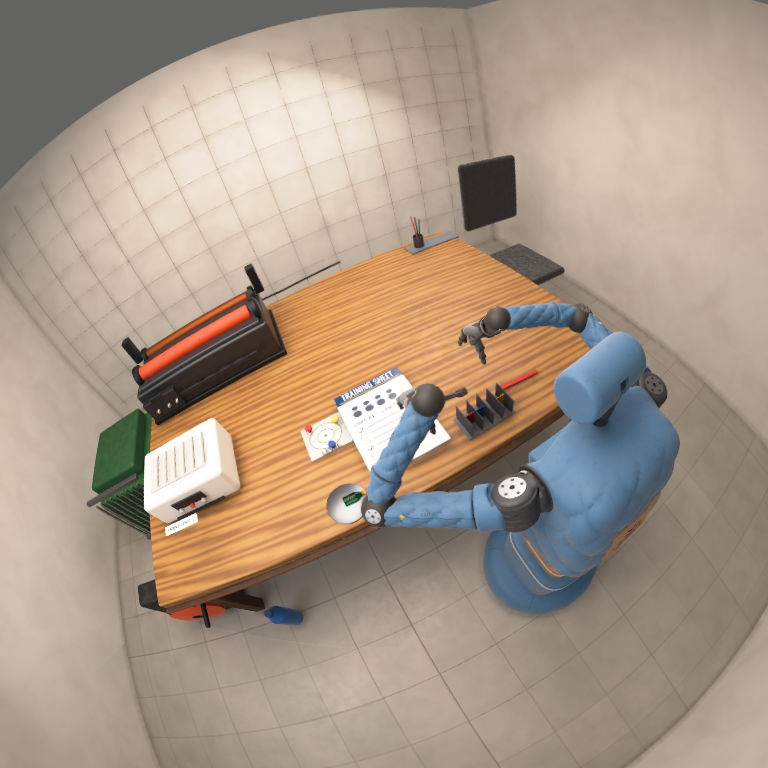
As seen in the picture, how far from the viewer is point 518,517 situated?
607 millimetres

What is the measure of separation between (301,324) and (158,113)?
6.483ft

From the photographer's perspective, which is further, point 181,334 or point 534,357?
point 181,334

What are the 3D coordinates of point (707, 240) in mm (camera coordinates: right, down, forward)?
(2037, -904, 1257)

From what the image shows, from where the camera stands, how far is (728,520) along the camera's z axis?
109.8 cm

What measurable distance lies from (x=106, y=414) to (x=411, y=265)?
3.165 metres

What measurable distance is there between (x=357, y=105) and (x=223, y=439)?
259.8 centimetres

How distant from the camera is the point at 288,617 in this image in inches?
50.90

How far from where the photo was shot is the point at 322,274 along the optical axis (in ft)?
9.608

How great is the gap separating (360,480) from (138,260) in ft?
8.117

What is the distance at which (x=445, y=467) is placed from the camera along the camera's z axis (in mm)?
1098

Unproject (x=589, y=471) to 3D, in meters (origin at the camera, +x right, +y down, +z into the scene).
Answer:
(0.410, 0.175, 0.565)

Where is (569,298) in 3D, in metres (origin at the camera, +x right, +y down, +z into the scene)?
(1.629, -0.751, 2.564)

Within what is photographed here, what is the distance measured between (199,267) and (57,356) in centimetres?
165.1

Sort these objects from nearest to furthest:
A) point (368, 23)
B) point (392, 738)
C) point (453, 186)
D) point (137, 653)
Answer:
point (392, 738) < point (137, 653) < point (368, 23) < point (453, 186)

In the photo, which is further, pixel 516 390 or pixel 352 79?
pixel 352 79

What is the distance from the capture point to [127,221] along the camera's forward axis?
1.786 m

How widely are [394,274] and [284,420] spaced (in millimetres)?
1115

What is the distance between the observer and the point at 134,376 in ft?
4.574

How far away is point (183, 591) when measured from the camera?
936 millimetres

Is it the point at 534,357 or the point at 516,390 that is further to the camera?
the point at 534,357

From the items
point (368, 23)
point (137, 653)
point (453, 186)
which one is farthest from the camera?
point (453, 186)

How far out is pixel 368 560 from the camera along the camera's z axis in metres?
1.594
